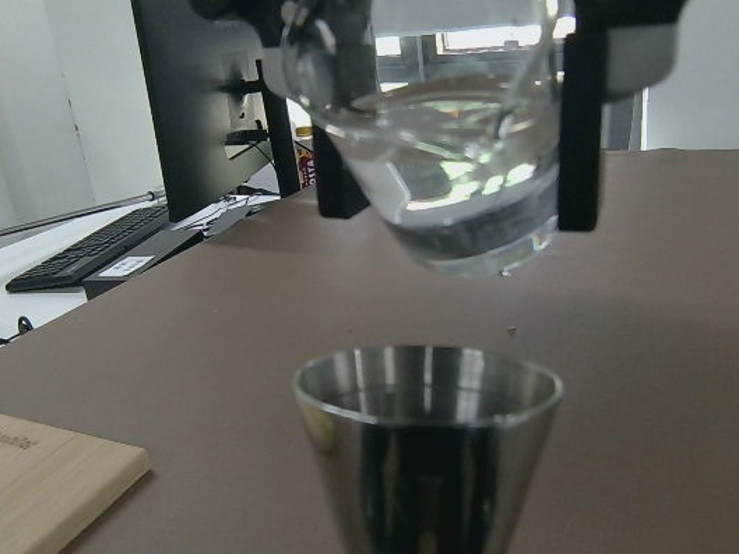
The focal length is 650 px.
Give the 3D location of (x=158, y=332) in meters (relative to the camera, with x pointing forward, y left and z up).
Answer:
(0.659, 0.214, -0.057)

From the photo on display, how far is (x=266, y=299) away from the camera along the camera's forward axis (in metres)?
0.71

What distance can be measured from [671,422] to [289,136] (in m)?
0.85

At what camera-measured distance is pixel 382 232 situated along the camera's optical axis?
2.918 feet

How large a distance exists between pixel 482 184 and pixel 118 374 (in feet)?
1.73

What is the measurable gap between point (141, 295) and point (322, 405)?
27.97 inches

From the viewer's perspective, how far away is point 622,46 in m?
0.12

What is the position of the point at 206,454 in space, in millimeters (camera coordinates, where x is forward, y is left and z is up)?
(460, 115, -125)

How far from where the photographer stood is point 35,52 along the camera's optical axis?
213.9cm

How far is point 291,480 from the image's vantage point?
42.5 cm

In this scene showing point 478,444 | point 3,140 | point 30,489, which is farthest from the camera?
point 3,140

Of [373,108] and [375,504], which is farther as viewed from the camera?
[373,108]

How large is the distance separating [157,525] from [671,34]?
389mm

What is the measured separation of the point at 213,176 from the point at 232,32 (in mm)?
273

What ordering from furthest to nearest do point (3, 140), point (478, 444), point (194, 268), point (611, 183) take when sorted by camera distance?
point (3, 140) → point (611, 183) → point (194, 268) → point (478, 444)

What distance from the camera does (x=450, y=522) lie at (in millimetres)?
102

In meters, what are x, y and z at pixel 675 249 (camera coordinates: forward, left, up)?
(0.725, -0.340, 0.031)

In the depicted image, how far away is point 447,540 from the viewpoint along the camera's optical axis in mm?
104

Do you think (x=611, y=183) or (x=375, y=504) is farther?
(x=611, y=183)

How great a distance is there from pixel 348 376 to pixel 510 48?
2.72 inches

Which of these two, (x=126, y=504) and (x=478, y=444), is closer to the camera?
(x=478, y=444)

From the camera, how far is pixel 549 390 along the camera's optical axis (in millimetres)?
115

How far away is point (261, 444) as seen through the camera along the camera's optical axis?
464 mm
